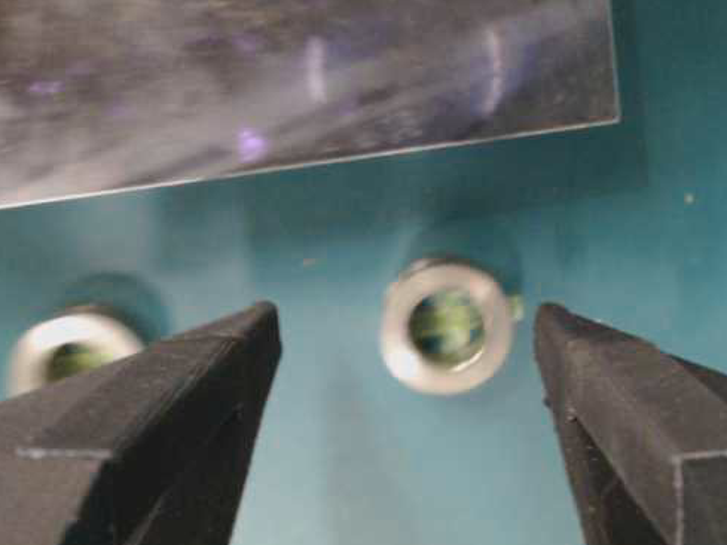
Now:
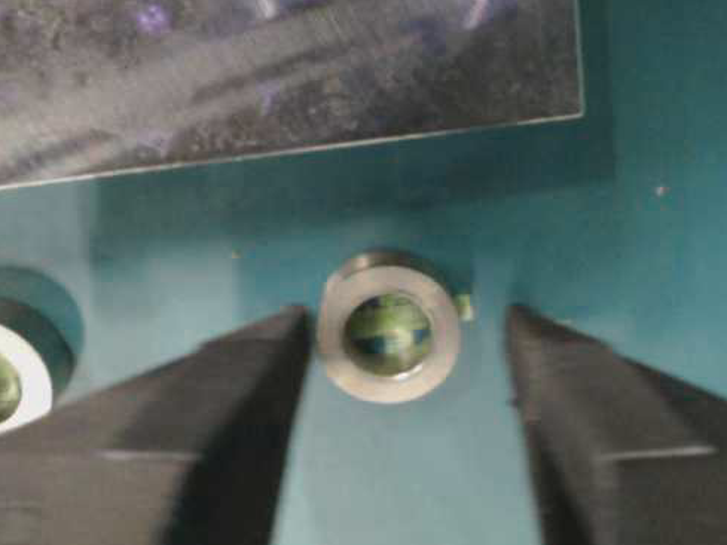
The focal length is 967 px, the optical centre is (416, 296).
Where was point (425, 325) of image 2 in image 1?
[480, 323]
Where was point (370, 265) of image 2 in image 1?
[427, 266]
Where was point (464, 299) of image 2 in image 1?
[514, 299]
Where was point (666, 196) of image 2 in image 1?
[696, 204]
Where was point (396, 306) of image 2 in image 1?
[454, 306]
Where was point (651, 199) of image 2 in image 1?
[682, 206]
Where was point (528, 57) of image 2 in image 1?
[571, 71]
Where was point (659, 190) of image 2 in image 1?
[689, 198]
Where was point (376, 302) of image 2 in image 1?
[434, 301]
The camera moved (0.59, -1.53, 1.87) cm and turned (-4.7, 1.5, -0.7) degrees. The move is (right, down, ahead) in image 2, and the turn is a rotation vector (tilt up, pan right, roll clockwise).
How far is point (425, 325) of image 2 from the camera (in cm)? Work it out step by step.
In image 1: (480, 323)
Lens distortion: small
Without the rotation = (480, 323) rotated by (4.7, -1.5, 0.7) degrees = (455, 244)
Parallax in y = 244 - 325 = -81 px
Pixels from centre = 244 - 296 = -52 px
Depth = (focal length * move down - pixels from centre * move ahead) / parallax = (967 * (-1.53) - (-52) * 1.87) / (-81) = (-1479.51 - (-97.24)) / (-81) = -1382.27 / (-81) = 17.1 cm
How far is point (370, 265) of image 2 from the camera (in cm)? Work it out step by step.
In image 1: (427, 266)
Lens distortion: small
Without the rotation = (427, 266) rotated by (4.7, -1.5, 0.7) degrees = (403, 186)
Parallax in y = 186 - 265 = -79 px
Pixels from centre = 186 - 296 = -110 px
Depth = (focal length * move down - pixels from centre * move ahead) / parallax = (967 * (-1.53) - (-110) * 1.87) / (-79) = (-1479.51 - (-205.7)) / (-79) = -1273.81 / (-79) = 16.1 cm
